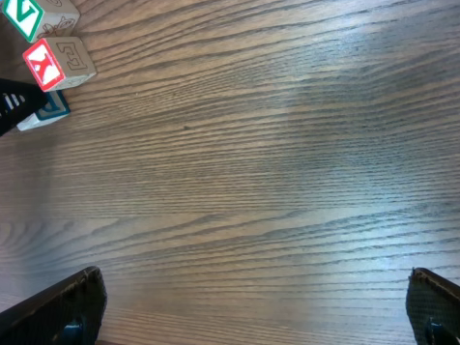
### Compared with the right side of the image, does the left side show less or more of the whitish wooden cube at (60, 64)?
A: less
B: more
B: more

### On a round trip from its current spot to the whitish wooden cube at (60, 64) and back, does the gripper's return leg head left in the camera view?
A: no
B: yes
A: no

